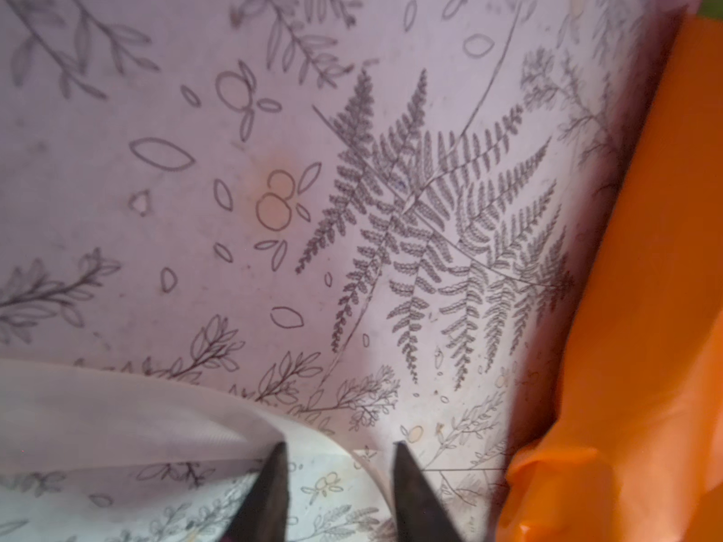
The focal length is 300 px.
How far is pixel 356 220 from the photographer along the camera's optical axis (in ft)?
0.285

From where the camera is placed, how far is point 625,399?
0.117 meters

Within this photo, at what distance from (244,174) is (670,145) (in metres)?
0.154

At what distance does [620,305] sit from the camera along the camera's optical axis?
127 millimetres

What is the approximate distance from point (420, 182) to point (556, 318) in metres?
0.125

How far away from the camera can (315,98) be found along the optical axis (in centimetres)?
7.2

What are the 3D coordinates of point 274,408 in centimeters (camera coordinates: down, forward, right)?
(3.9, 8.8, -2.6)

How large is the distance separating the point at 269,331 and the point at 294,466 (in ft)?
0.160

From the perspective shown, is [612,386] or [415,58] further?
[612,386]

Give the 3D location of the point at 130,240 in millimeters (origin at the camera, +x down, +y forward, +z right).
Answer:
(-6, 59, -47)

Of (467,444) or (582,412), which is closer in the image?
(582,412)

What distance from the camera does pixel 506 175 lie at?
117 millimetres

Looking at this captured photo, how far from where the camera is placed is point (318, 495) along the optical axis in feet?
0.353

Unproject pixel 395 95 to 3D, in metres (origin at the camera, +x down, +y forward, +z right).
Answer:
(-0.043, 0.083, 0.009)

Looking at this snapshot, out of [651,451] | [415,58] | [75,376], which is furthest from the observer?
[651,451]

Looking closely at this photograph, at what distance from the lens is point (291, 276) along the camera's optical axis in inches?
3.15

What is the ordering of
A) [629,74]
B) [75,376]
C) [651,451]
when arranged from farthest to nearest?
[629,74] → [651,451] → [75,376]

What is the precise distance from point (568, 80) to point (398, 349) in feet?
0.370

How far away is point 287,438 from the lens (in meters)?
0.093

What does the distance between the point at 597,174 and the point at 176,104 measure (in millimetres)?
174

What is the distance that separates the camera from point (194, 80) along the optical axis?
59mm

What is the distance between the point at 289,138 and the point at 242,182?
0.015m

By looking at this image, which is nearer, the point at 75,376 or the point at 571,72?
the point at 75,376
